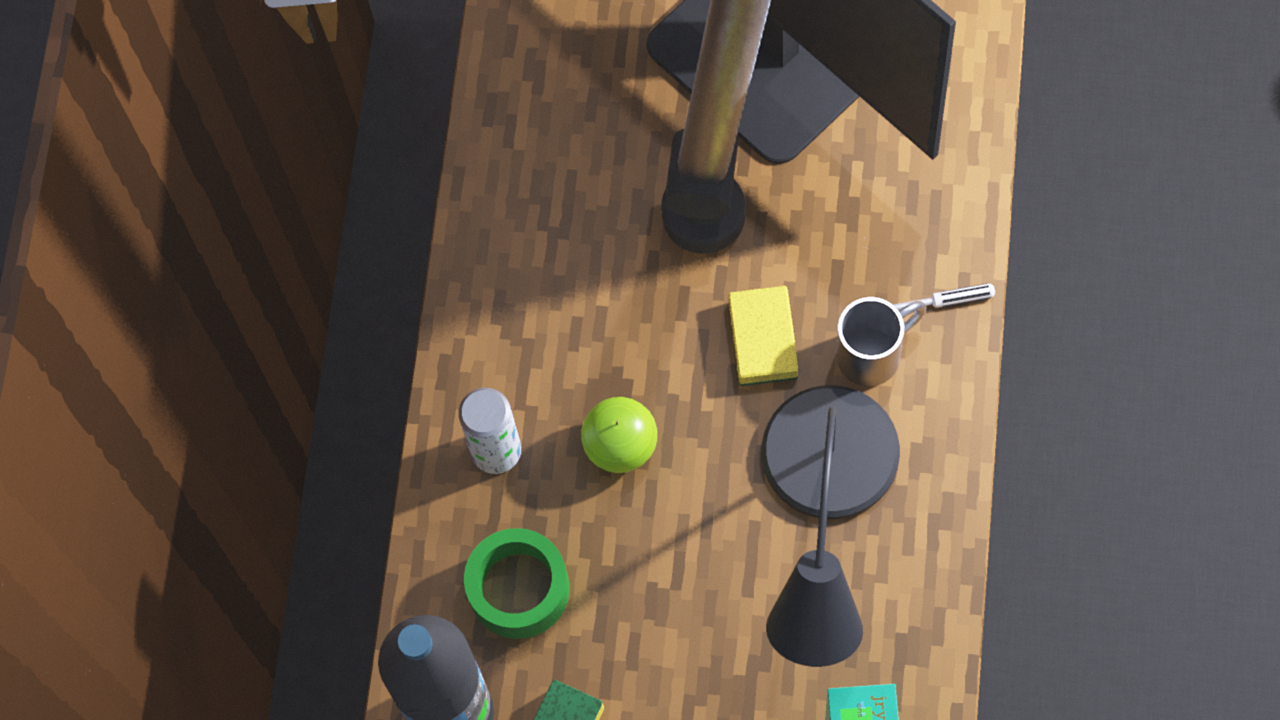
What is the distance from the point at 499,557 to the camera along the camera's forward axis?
9.547 ft

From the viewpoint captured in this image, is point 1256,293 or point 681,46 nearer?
point 681,46

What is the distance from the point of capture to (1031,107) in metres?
4.00

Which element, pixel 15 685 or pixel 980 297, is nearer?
pixel 15 685

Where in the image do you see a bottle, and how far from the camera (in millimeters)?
[433,672], 2606 millimeters

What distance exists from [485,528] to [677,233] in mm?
377

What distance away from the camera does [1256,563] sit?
12.343 feet

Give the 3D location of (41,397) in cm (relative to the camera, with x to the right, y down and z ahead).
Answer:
(-55.3, 3.5, 258.4)

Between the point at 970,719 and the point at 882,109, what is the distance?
0.63 meters

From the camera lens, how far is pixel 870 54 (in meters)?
2.82

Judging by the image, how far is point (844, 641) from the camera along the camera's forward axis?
2607 mm

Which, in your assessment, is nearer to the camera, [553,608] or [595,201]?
[553,608]

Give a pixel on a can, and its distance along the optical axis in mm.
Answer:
(489, 430), 2826 mm

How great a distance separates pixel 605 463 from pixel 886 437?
11.65 inches

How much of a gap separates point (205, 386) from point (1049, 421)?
122.9cm

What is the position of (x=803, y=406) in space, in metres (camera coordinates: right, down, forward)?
(0.172, 0.049, 2.941)

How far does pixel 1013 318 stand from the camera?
3894 mm

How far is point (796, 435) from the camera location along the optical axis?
9.615ft

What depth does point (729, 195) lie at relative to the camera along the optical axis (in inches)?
114.54
